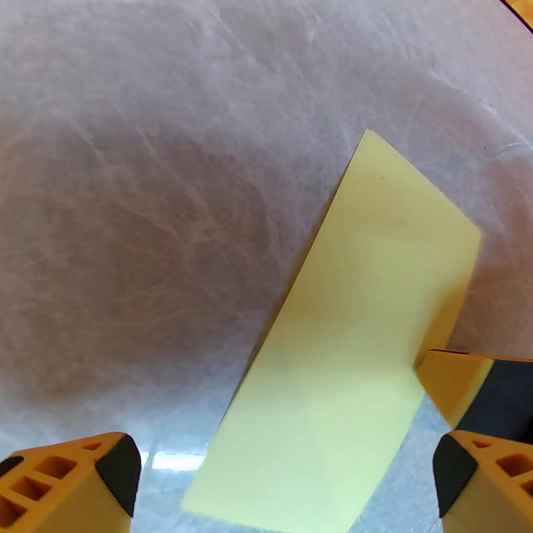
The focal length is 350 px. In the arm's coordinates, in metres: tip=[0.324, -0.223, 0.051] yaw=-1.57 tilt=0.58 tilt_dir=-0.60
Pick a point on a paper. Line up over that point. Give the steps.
Paper: at (313, 428)
Where the gripper would land: (219, 396)
Offset right in the image ≈ 0.042 m
Offset up in the image ≈ -0.020 m
Image right, in the arm's axes = (cos(yaw), sin(yaw)) = (cos(-1.57), sin(-1.57)) = (0.001, -1.000)
Image up, in the arm's axes = (-sin(yaw), cos(yaw)) = (1.000, 0.001)
Move = offset right × image right + offset up × image up = 0.042 × (0.001, -1.000) + (-0.020) × (1.000, 0.001) = (-0.020, -0.042) m
New position = tip + move = (0.324, -0.223) + (-0.020, -0.042) = (0.304, -0.265) m
Length of the move = √((-0.020)² + (-0.042)²) = 0.047 m
Lined up before moving (within 0.02 m)? 0.047 ≥ 0.02, so no
